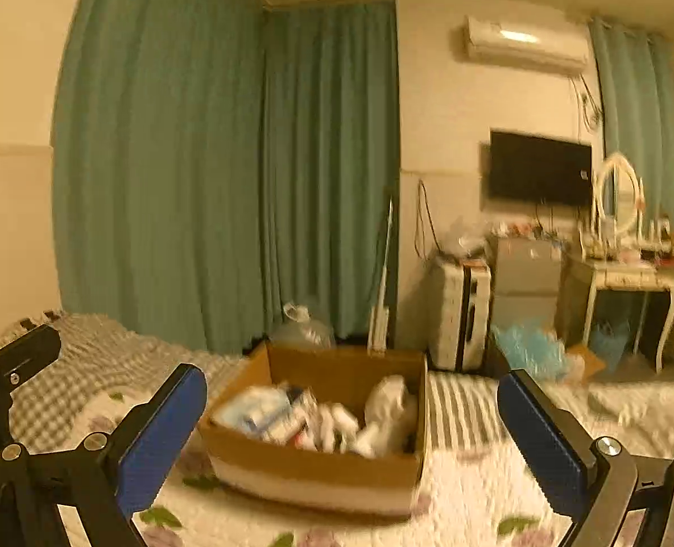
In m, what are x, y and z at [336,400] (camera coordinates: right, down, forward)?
(-0.002, 0.167, 0.442)

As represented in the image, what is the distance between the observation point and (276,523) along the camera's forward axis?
27.7 centimetres

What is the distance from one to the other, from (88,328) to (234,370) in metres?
0.406

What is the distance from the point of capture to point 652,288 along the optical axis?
1399 mm

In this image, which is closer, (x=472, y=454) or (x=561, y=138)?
(x=472, y=454)

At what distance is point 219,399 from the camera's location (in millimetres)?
321

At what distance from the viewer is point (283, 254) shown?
2.293 m

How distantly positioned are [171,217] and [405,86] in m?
1.567

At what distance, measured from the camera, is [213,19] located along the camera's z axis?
4.540ft

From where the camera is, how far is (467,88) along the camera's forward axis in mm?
1847

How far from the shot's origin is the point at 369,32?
1919 mm

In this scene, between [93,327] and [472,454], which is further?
[93,327]

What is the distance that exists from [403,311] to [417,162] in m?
0.928

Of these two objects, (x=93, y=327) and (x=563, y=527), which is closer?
(x=563, y=527)

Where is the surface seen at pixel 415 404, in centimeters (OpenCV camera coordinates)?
(8.6, 14.7, 36.7)

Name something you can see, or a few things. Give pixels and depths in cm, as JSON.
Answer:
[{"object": "open cardboard box", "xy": [320, 471], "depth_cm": 25.8}]

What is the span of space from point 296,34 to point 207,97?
0.984 meters

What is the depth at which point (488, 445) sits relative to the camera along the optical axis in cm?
37.3
